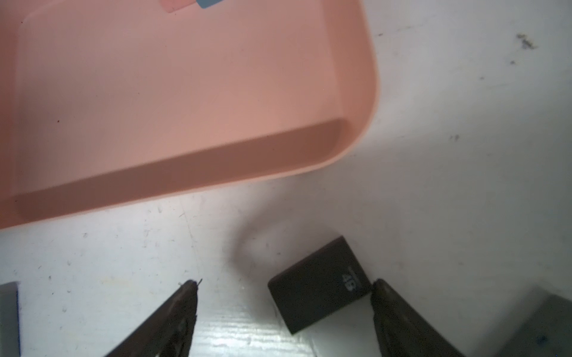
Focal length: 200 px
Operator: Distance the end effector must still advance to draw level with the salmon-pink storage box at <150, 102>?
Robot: 7.7 cm.
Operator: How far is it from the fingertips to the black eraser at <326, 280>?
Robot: 2.0 cm.
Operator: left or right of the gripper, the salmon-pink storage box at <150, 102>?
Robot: Left.
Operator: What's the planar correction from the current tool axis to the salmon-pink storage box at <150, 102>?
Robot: Left 9.1 cm, up 7.0 cm.
